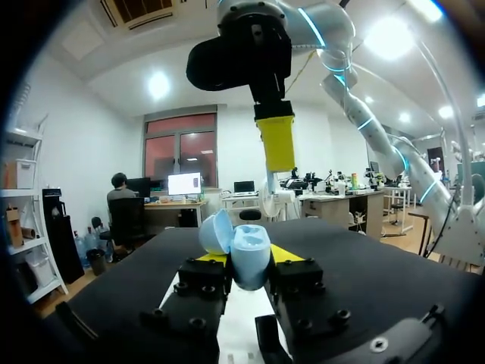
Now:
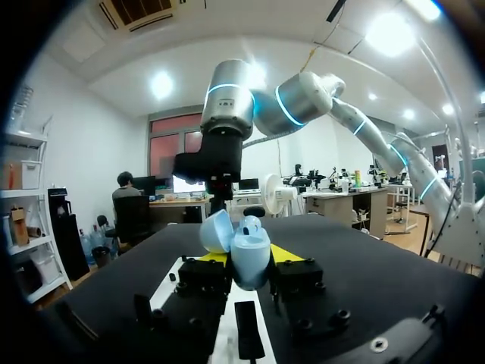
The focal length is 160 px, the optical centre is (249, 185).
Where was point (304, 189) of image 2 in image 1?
[300, 192]
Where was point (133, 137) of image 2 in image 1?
[128, 138]
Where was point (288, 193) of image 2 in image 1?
[285, 196]
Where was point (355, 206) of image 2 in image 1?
[351, 209]
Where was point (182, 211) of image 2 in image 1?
[177, 214]
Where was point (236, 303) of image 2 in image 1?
[256, 314]
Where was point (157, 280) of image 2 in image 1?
[160, 290]
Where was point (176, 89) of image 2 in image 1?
[174, 89]
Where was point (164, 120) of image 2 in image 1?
[160, 121]
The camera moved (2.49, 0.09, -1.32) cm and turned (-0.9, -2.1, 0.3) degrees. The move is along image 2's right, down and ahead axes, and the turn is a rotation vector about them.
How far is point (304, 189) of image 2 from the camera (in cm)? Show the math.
In image 1: (300, 192)
Lens distortion: small
Without the rotation = (300, 192) rotated by (0.9, 2.1, -0.3) degrees = (307, 189)
Disparity in x = 307 - 304 = 3 px, too small to triangulate
Estimated depth ≈ 179.6 cm
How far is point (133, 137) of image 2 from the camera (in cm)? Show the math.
In image 1: (128, 138)
Lens distortion: too large to triangulate
Estimated depth ≈ 252.6 cm
